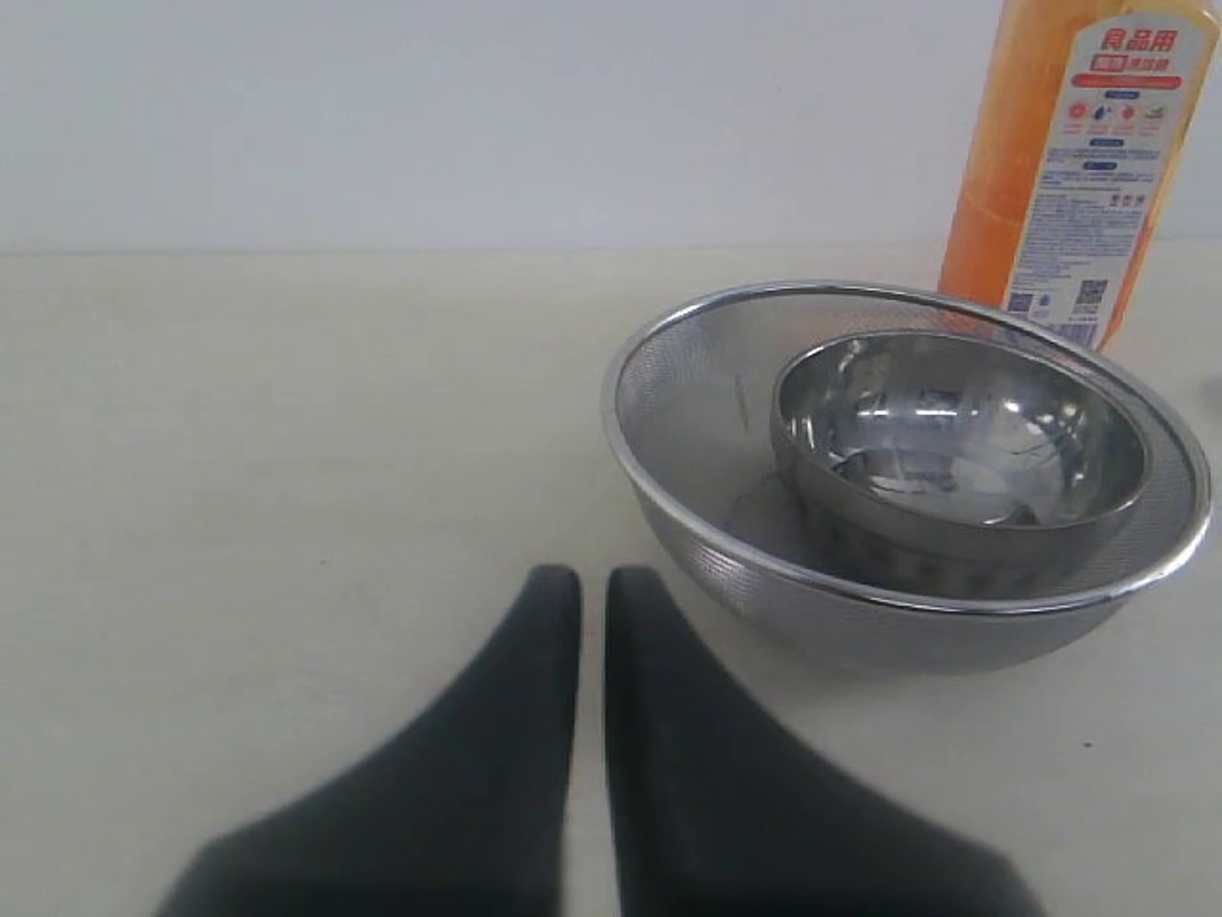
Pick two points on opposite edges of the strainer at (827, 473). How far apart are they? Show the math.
Actual span ≈ 19.6 cm
Endpoints: (617, 457), (1209, 502)
Span in pixels = √((1209 - 617)² + (502 - 457)²) = 594 px
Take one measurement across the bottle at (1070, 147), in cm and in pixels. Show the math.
Actual span ≈ 8.8 cm
Endpoints: (977, 117), (1169, 180)
Span in pixels = √((1169 - 977)² + (180 - 117)²) = 202 px
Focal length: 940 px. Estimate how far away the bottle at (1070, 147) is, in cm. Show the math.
Distance from the camera = focal length · actual span / span in pixels = 940 · 8.8 / 202 = 41.0 cm
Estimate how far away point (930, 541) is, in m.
0.323
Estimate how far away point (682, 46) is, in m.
0.603
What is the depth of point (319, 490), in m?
0.433
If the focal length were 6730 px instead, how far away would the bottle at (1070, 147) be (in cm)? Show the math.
Distance from the camera = focal length · actual span / span in pixels = 6730 · 8.8 / 202 = 293.2 cm
